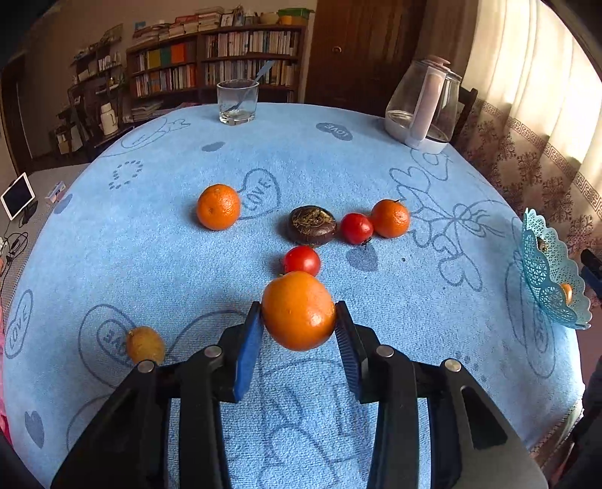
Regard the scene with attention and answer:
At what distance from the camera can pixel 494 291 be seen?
7.22 inches

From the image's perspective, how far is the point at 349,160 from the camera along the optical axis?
30.1 centimetres

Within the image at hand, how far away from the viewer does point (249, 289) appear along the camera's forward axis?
0.541 ft

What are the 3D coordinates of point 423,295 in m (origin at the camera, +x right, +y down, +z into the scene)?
(0.107, 0.041, 0.175)

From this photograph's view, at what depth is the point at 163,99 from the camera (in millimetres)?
1580

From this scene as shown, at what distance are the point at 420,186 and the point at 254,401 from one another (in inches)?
12.40

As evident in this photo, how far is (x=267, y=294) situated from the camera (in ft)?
0.366

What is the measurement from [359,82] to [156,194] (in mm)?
1961

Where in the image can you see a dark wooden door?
[358,49]

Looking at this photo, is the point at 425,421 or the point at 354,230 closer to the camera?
the point at 425,421

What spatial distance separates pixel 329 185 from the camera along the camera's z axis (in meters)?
0.257

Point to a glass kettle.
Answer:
[423, 109]

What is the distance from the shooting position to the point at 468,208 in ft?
0.901

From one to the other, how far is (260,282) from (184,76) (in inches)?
84.93

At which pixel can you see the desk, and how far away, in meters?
[150,263], 0.164 meters

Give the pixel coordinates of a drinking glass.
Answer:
[237,101]

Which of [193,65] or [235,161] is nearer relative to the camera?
[235,161]

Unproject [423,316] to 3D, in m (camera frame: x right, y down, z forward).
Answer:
(0.101, 0.055, 0.163)

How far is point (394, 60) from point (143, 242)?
2.119 meters

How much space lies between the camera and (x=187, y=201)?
21.4cm
